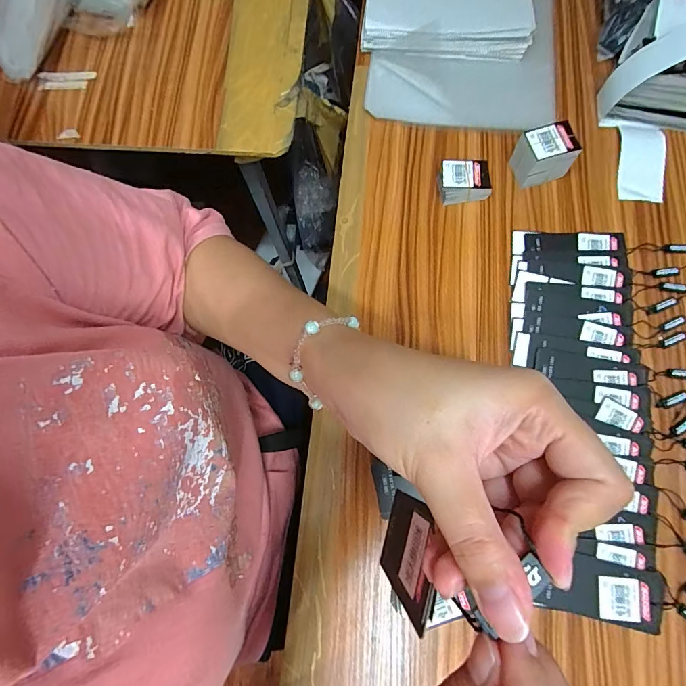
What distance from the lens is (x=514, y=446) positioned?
0.464 ft

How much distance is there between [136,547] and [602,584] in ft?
1.236

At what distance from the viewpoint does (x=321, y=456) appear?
37.4 cm

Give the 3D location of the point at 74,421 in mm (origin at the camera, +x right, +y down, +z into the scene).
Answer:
(-129, 37, 181)

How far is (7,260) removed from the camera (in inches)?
6.67

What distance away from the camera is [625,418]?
1.197 feet

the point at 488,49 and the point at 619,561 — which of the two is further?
the point at 488,49

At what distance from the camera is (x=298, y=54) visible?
0.497 m

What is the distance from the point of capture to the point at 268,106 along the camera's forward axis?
19.02 inches

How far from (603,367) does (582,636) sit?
240mm

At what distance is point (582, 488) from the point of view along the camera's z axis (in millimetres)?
122

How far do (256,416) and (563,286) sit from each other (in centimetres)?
37.7

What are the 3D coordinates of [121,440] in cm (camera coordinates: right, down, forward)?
(-11.7, 5.1, 19.9)

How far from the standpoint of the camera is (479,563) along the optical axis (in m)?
0.117

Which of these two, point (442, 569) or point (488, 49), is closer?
point (442, 569)

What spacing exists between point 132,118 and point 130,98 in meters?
0.033

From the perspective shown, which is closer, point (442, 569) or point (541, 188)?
point (442, 569)

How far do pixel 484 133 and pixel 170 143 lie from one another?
1.272 ft

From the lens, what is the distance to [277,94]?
486 millimetres

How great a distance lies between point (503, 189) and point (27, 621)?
1.704 ft

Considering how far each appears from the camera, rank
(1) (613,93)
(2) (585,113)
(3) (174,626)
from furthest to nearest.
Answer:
(2) (585,113), (1) (613,93), (3) (174,626)

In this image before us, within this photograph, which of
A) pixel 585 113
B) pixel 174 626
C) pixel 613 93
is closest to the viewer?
pixel 174 626

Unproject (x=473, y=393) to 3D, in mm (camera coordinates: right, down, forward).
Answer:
(49, 19, 141)
